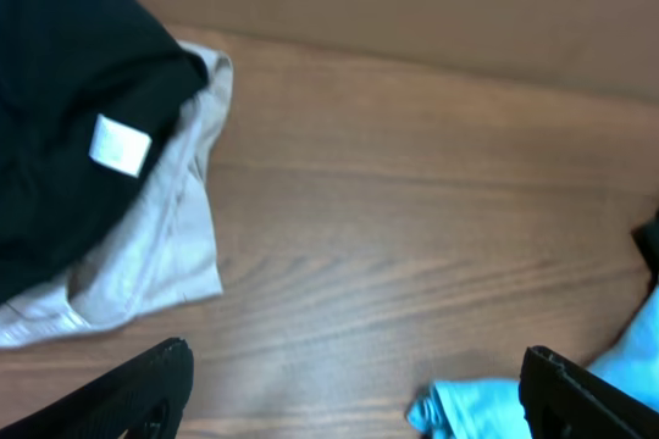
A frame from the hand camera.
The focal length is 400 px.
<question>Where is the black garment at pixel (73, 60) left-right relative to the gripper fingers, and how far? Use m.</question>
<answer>Left: 0.185 m.</answer>
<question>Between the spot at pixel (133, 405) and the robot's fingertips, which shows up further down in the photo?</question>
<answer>The spot at pixel (133, 405).</answer>
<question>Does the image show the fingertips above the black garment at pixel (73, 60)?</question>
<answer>No.</answer>
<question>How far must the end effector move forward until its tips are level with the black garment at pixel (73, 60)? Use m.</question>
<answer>0.202 m.</answer>
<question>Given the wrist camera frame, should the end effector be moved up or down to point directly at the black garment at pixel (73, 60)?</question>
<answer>Up.</answer>
